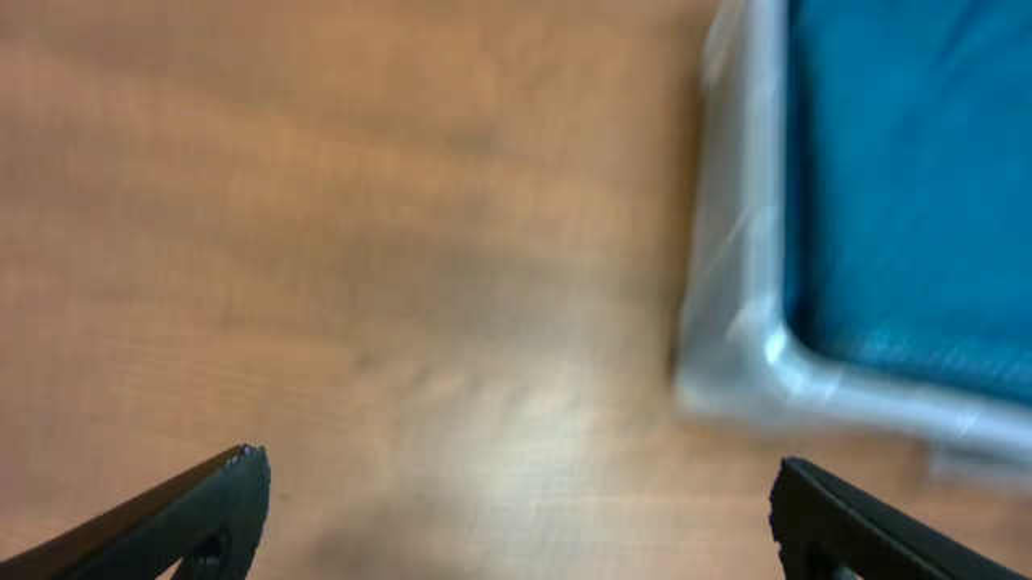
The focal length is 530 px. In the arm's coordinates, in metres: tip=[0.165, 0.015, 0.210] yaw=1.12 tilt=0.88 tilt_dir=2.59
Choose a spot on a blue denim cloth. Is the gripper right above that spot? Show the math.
Blue denim cloth: pixel (908, 284)
Where the gripper would land: (465, 506)
Error right in the picture ≈ 0.199 m
Error up in the picture ≈ 0.096 m
Picture right, in the arm's axes = (cos(yaw), sin(yaw)) = (cos(1.12), sin(1.12)) = (0.436, 0.900)
Picture up, in the arm's axes = (-sin(yaw), cos(yaw)) = (-0.900, 0.436)
Move = error right × picture right + error up × picture up = 0.199 × (0.436, 0.900) + 0.096 × (-0.900, 0.436) = (0.000, 0.221) m
Goal = tip + move = (0.165, 0.015) + (0.000, 0.221) = (0.165, 0.236) m
Distance to move = √(0.000² + 0.221²) = 0.221 m
Lined up (within 0.02 m)? 0.221 ≥ 0.02, so no
